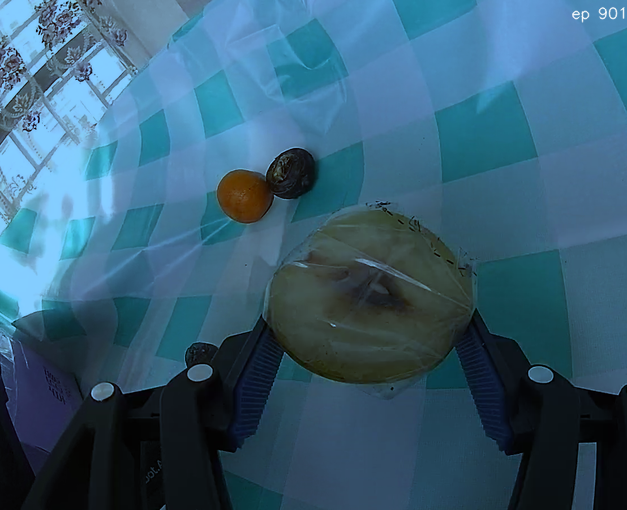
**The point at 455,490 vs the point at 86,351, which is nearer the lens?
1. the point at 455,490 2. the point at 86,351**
1

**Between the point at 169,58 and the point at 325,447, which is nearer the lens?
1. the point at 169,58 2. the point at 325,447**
2

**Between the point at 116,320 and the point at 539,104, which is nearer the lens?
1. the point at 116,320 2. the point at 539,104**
2

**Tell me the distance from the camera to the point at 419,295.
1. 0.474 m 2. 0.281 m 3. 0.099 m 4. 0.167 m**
3

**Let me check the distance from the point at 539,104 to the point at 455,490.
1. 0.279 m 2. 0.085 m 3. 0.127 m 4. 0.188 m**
4

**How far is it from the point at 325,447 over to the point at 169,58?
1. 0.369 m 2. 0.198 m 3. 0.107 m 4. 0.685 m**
1

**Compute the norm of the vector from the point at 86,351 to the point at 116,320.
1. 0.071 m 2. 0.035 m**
1

